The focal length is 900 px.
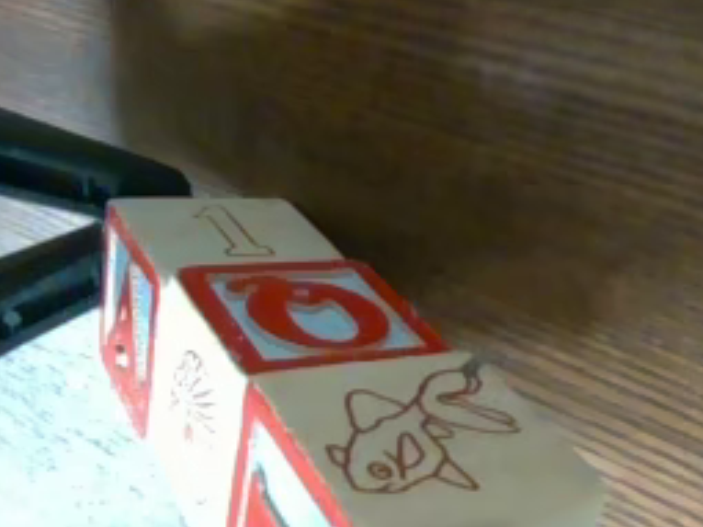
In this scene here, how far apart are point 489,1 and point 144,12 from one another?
0.249ft

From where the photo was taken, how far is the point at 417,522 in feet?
0.27

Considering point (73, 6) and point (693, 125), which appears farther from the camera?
point (73, 6)

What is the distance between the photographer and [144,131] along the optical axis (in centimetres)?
18.6

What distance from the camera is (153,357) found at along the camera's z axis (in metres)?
0.13

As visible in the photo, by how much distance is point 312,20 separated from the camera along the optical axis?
0.15 m

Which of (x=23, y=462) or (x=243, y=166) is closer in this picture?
(x=243, y=166)

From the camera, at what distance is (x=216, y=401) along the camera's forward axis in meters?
0.11

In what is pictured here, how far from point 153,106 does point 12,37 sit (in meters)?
0.05

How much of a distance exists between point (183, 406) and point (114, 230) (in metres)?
0.04

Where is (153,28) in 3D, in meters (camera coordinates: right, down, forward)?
(-0.036, -0.043, 0.178)

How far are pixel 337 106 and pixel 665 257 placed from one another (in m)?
0.06

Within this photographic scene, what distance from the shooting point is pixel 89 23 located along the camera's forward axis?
0.19m

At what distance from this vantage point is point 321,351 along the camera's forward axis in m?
0.11

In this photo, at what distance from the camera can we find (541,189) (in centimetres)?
12.9

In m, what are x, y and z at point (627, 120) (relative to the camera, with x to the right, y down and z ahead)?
(0.037, -0.019, 0.119)

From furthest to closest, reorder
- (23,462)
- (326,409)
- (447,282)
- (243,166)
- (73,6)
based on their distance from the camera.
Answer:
(23,462)
(73,6)
(243,166)
(447,282)
(326,409)

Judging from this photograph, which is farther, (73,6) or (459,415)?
(73,6)

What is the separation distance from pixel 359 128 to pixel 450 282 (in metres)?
0.03

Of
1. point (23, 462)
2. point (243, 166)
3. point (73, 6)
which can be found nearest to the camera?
point (243, 166)

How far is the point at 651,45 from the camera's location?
114 millimetres

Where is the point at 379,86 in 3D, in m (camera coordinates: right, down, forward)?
(0.005, -0.028, 0.145)

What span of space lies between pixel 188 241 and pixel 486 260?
0.04 meters
